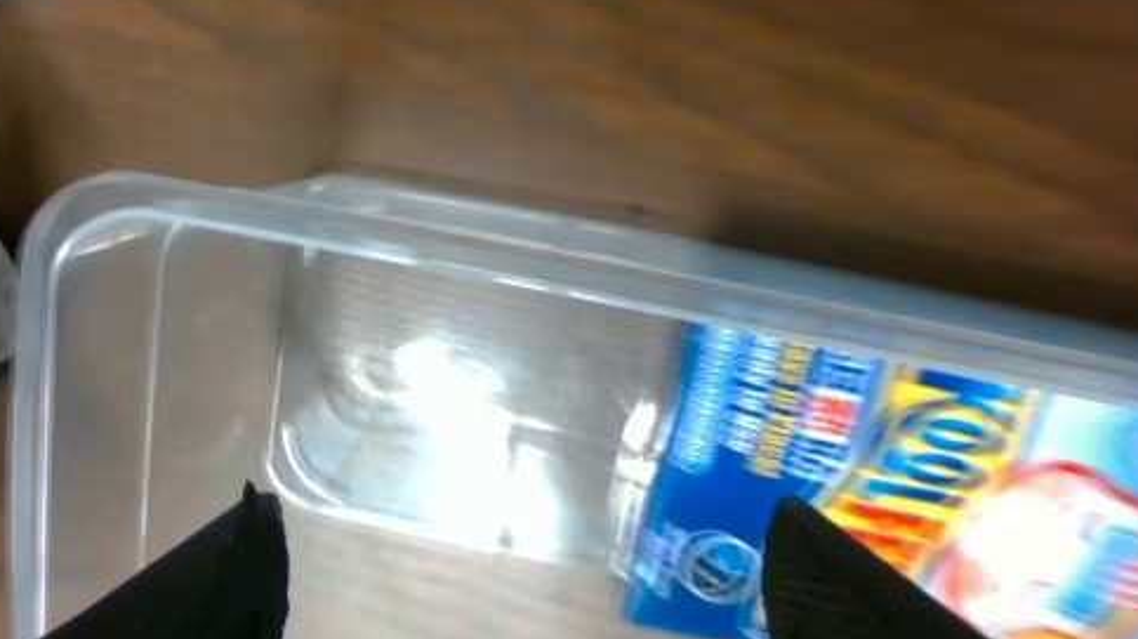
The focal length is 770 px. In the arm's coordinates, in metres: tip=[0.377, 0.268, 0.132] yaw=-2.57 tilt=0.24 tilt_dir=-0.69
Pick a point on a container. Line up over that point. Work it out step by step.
Container: pixel (371, 343)
Spot straight below the gripper: (558, 304)
Offset right in the picture ≈ -0.058 m
Offset up in the picture ≈ -0.014 m
Picture right, in the arm's axes = (cos(yaw), sin(yaw)) = (cos(-2.57), sin(-2.57)) = (-0.841, -0.541)
Picture up, in the arm's axes = (-sin(yaw), cos(yaw)) = (0.541, -0.841)
Move = offset right · picture right + offset up · picture up = -0.058 · (-0.841, -0.541) + (-0.014) · (0.541, -0.841) = (0.041, 0.043) m
New position = tip + move = (0.377, 0.268) + (0.041, 0.043) = (0.418, 0.311) m
Distance to move = √(0.041² + 0.043²) = 0.059 m
Lined up to begin with (within 0.02 m)? 0.059 ≥ 0.02, so no
